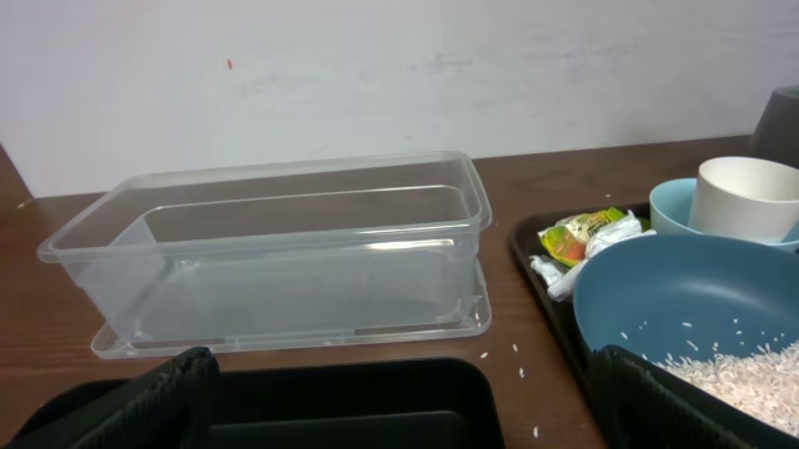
**Question:** gripper to the rice @ (753,382) move?? left right up down fwd back
(Unit: inches) Say it as you would aloud.
**Answer:** nine inches to the right, five inches down, five inches forward

